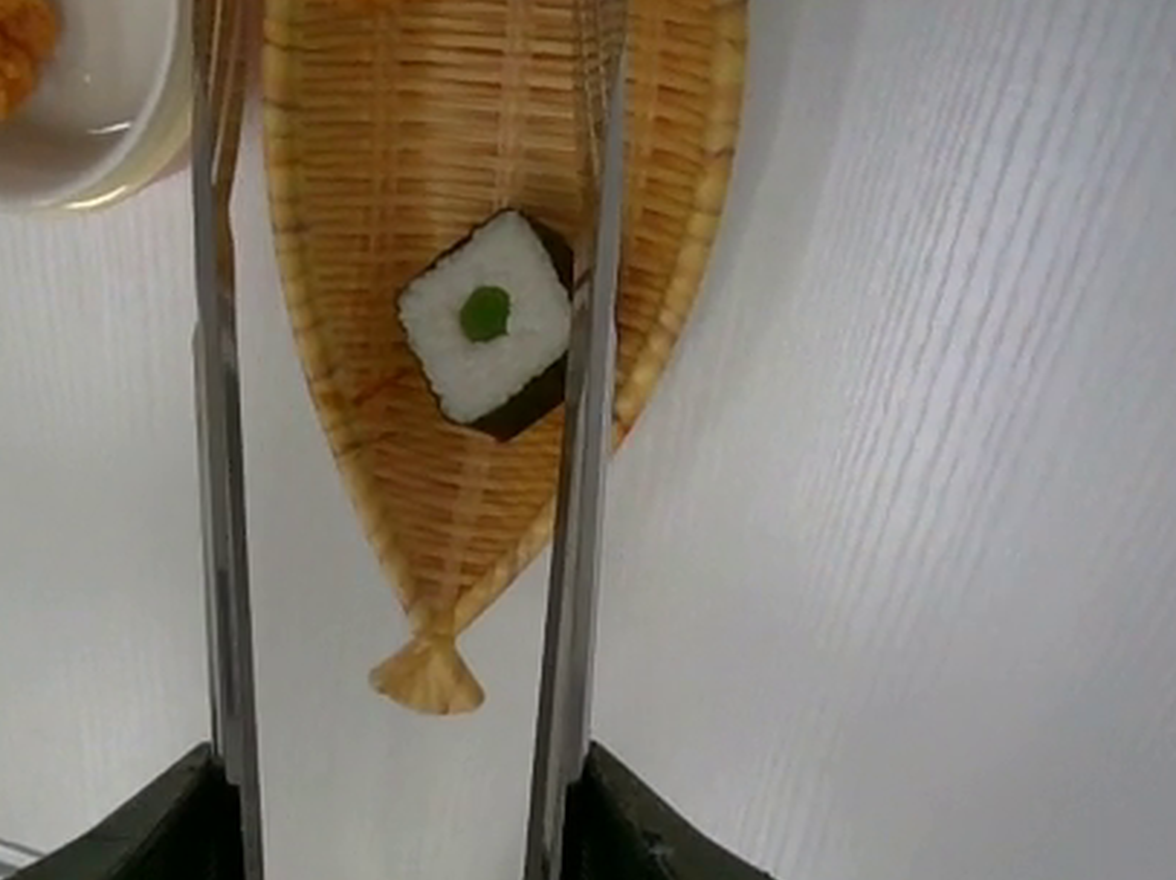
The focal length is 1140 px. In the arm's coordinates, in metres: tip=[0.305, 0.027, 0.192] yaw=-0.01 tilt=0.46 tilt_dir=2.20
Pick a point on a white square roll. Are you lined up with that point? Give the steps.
White square roll: at (490, 319)
Spot straight below the gripper: (574, 399)
Gap right in the image: about -0.021 m
Gap up in the image: about 0.017 m
Image right, in the arm's axes = (cos(yaw), sin(yaw)) = (cos(-0.01), sin(-0.01)) = (1.000, -0.010)
Image up, in the arm's axes = (-sin(yaw), cos(yaw)) = (0.010, 1.000)
Move = gap right * image right + gap up * image up = -0.021 * (1.000, -0.010) + 0.017 * (0.010, 1.000) = (-0.021, 0.017) m
Goal = tip + move = (0.305, 0.027) + (-0.021, 0.017) = (0.284, 0.044) m
Distance to move = sqrt((-0.021)^2 + 0.017^2) = 0.027 m
Lined up (within 0.02 m)? 0.027 >= 0.02, so no
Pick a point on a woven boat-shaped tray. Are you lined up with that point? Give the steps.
Woven boat-shaped tray: at (499, 154)
Spot straight below the gripper: (574, 399)
Gap right in the image: about -0.027 m
Gap up in the image: about 0.051 m
Image right, in the arm's axes = (cos(yaw), sin(yaw)) = (cos(-0.01), sin(-0.01)) = (1.000, -0.010)
Image up, in the arm's axes = (-sin(yaw), cos(yaw)) = (0.010, 1.000)
Move = gap right * image right + gap up * image up = -0.027 * (1.000, -0.010) + 0.051 * (0.010, 1.000) = (-0.026, 0.051) m
Goal = tip + move = (0.305, 0.027) + (-0.026, 0.051) = (0.279, 0.078) m
Distance to move = sqrt((-0.026)^2 + 0.051^2) = 0.057 m
Lined up (within 0.02 m)? 0.057 >= 0.02, so no
